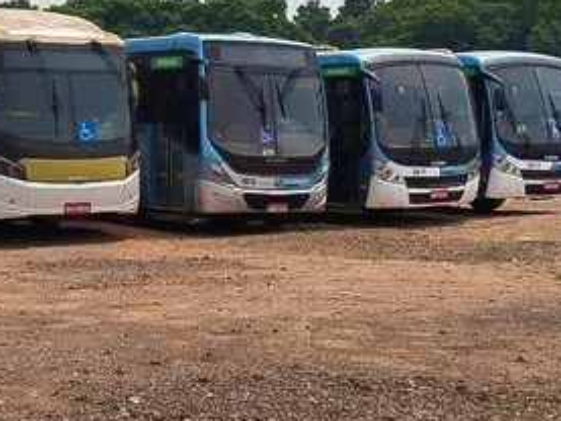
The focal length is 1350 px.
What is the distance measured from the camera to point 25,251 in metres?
15.9

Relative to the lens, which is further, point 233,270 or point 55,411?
point 233,270

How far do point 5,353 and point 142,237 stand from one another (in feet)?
31.8

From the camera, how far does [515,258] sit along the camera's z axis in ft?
50.9

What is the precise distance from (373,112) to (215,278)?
7542 millimetres

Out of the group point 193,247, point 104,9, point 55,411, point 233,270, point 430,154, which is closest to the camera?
point 55,411

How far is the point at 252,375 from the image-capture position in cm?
780

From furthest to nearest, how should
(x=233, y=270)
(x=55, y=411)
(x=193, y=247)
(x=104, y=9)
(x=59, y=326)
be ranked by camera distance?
(x=104, y=9), (x=193, y=247), (x=233, y=270), (x=59, y=326), (x=55, y=411)

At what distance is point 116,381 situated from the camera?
757cm

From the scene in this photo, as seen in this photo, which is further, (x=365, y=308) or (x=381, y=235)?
(x=381, y=235)

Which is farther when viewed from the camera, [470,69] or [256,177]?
[470,69]

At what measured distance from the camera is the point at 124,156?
1702cm

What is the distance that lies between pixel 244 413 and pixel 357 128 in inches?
544

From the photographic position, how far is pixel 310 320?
33.5ft

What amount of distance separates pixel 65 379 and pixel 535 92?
1583cm

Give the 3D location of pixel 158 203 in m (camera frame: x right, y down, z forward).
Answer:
(-1.68, -0.10, 18.71)

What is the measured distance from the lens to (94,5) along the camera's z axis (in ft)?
227

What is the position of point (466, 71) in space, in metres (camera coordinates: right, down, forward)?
(2.97, -2.24, 22.30)

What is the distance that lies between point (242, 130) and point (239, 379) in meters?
10.5

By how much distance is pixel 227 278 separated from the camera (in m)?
13.2

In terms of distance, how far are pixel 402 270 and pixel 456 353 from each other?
5341 mm

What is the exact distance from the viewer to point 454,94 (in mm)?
20751

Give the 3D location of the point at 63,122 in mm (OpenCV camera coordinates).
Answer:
(-2661, -1085, 16486)
